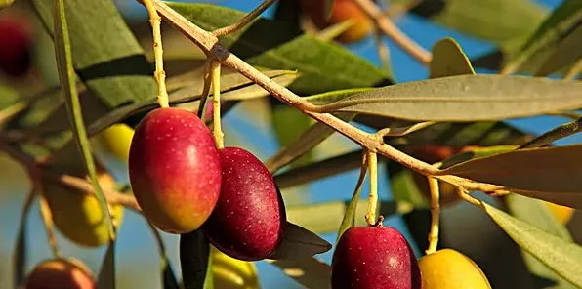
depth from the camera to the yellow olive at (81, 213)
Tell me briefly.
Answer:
Roughly 348 millimetres.
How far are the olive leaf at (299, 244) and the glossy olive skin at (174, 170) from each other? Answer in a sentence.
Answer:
It comes to 41 millimetres.
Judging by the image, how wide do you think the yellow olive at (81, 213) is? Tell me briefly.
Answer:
Around 18 millimetres, I'd say.
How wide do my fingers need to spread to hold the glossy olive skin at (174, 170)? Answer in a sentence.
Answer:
I'd put it at 15 millimetres.
